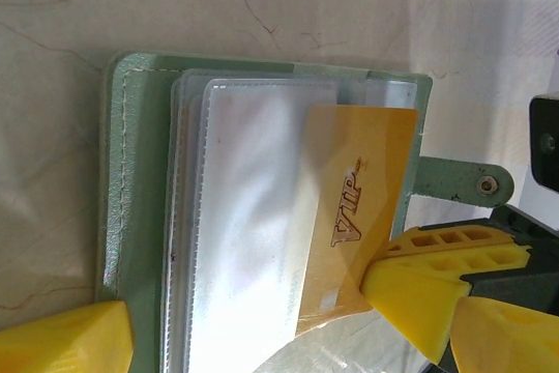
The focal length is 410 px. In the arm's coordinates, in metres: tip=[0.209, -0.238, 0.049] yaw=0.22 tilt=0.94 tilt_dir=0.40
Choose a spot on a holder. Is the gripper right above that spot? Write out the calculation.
Holder: at (133, 228)
Spot straight below the gripper: (224, 288)
Gap right in the image ≈ -0.019 m
Gap up in the image ≈ 0.023 m
Image right, in the arm's axes = (cos(yaw), sin(yaw)) = (cos(0.22), sin(0.22)) = (0.976, 0.218)
Image up, in the arm's axes = (-sin(yaw), cos(yaw)) = (-0.218, 0.976)
Move = gap right × image right + gap up × image up = -0.019 × (0.976, 0.218) + 0.023 × (-0.218, 0.976) = (-0.024, 0.018) m
Goal = tip + move = (0.209, -0.238) + (-0.024, 0.018) = (0.185, -0.220) m
Distance to move = √((-0.024)² + 0.018²) = 0.030 m
Lined up (within 0.02 m)? 0.030 ≥ 0.02, so no
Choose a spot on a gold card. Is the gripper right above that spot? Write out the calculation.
Gold card: at (360, 197)
Spot straight below the gripper: (224, 288)
Gap right in the image ≈ 0.062 m
Gap up in the image ≈ 0.007 m
Image right, in the arm's axes = (cos(yaw), sin(yaw)) = (cos(0.22), sin(0.22)) = (0.976, 0.218)
Image up, in the arm's axes = (-sin(yaw), cos(yaw)) = (-0.218, 0.976)
Move = gap right × image right + gap up × image up = 0.062 × (0.976, 0.218) + 0.007 × (-0.218, 0.976) = (0.059, 0.020) m
Goal = tip + move = (0.209, -0.238) + (0.059, 0.020) = (0.268, -0.218) m
Distance to move = √(0.059² + 0.020²) = 0.062 m
Lined up (within 0.02 m)? 0.062 ≥ 0.02, so no
